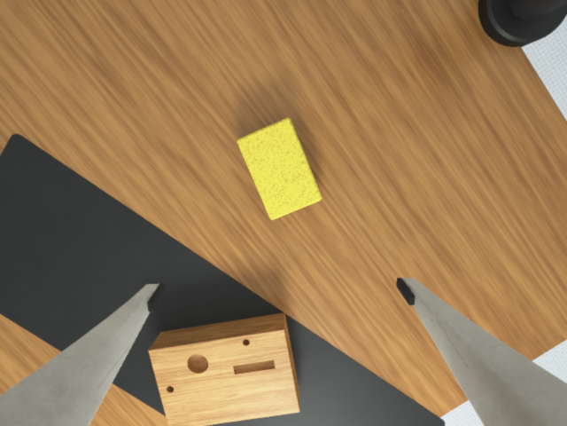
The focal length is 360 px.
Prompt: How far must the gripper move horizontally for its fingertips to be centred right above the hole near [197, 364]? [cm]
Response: 23.5

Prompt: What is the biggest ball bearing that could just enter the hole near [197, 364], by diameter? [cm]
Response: 2.6

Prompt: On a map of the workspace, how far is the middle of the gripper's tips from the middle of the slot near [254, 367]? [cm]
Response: 21.5

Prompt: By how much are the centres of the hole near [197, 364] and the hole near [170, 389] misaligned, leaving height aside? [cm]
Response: 5.1

